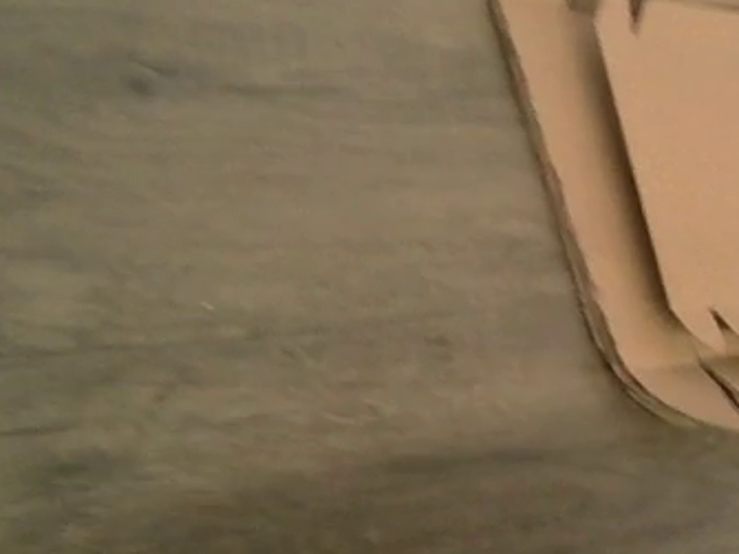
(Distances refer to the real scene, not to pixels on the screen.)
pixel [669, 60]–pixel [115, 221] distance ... 14 inches.
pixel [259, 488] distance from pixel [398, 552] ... 3 inches.
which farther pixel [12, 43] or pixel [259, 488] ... Pixel [12, 43].
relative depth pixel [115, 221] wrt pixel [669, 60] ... -5 inches.
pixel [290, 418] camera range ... 15 inches.
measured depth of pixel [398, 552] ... 15 inches.
